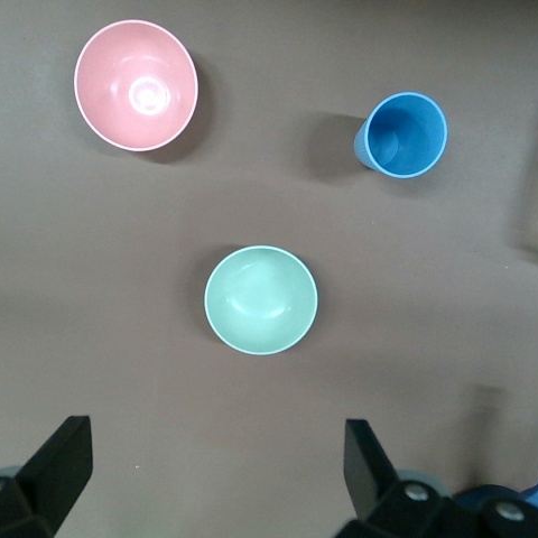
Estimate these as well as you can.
Q1. How far sideways must you move the gripper to be aligned with the pale green bowl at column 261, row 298?
A1. The side-to-side move that centers the gripper on the pale green bowl is 1.2 inches to the right.

Q2. How much distance separates the camera from the pale green bowl?
A2. The estimated depth of the pale green bowl from the camera is 22.6 inches.

